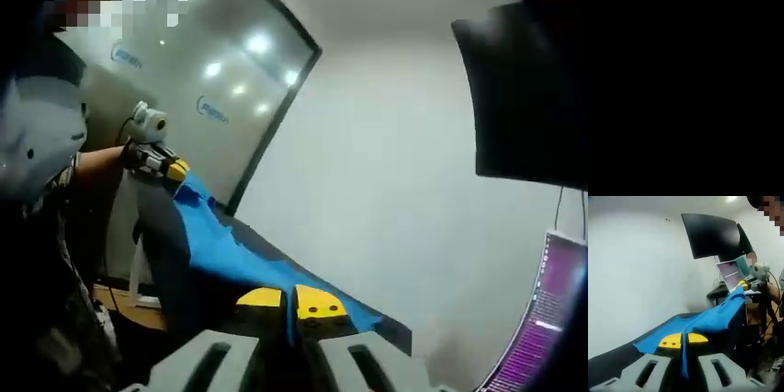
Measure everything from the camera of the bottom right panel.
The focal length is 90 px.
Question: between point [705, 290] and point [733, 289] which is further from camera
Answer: Point [705, 290] lies farther out.

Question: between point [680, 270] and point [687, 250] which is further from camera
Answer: Point [687, 250] lies farther out.

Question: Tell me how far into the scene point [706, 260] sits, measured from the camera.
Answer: I'd say 1.67 meters.

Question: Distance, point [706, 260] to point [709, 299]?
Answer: Around 0.82 meters, point to point.

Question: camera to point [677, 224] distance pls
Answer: I'd say 1.31 meters.

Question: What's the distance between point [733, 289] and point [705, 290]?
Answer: Estimated: 0.86 meters.

